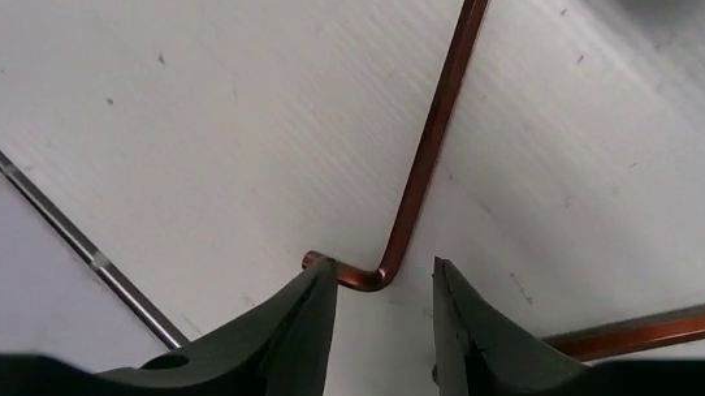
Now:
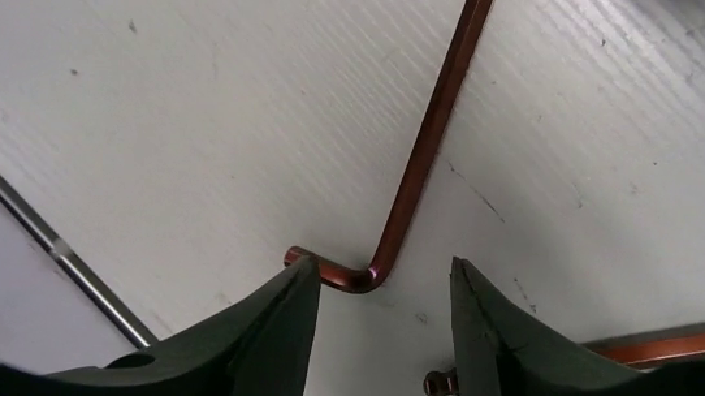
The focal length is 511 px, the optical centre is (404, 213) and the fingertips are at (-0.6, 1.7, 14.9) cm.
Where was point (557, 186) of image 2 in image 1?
[545, 188]
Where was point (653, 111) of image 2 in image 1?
[628, 118]
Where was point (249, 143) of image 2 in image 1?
[267, 160]
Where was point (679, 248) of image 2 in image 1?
[661, 240]
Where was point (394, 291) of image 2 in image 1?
[403, 288]
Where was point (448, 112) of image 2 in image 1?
[444, 125]
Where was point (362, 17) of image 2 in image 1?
[365, 44]
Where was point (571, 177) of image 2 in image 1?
[558, 180]
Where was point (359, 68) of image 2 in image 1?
[364, 89]
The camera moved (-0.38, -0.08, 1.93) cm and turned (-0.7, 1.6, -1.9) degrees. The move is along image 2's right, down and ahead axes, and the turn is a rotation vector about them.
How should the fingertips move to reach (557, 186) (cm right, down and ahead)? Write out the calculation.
In image 1: (545, 188)
Lens distortion: small
Corrected for the turn = (545, 188) rotated by (0.7, -1.6, 1.9) degrees = (531, 186)
Shift in x = 531 - 557 = -26 px
Pixels from centre = 531 - 404 = 127 px
Depth = (focal length * move right - pixels from centre * move ahead) / shift = (511 * (-0.38) - 127 * 1.93) / (-26) = (-194.18 - 245.11) / (-26) = -439.29 / (-26) = 16.9 cm
Right of the camera = (x - centre x) * depth / focal length = (557 - 404) * 16.9 / 511 = 5.1 cm
Down from the camera = (y - centre y) * depth / focal length = (186 - 213) * 16.9 / 511 = -0.9 cm
Offset = (right, down, depth) - fingertips = (5.1, -0.9, 16.9) - (-0.6, 1.7, 14.9) = (5.7, -2.6, 2.0) cm
Between the fingers? no
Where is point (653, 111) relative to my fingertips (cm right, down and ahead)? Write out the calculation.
In image 1: (628, 118)
Lens distortion: small
Corrected for the turn = (628, 118) rotated by (0.7, -1.6, 1.9) degrees = (615, 120)
Shift in x = 615 - 653 = -38 px
Pixels from centre = 615 - 404 = 211 px
Depth = (focal length * move right - pixels from centre * move ahead) / shift = (511 * (-0.38) - 211 * 1.93) / (-38) = (-194.18 - 407.23) / (-38) = -601.41 / (-38) = 15.8 cm
Right of the camera = (x - centre x) * depth / focal length = (653 - 404) * 15.8 / 511 = 7.7 cm
Down from the camera = (y - centre y) * depth / focal length = (111 - 213) * 15.8 / 511 = -3.2 cm
Offset = (right, down, depth) - fingertips = (7.7, -3.2, 15.8) - (-0.6, 1.7, 14.9) = (8.3, -4.9, 0.9) cm
Between the fingers? no
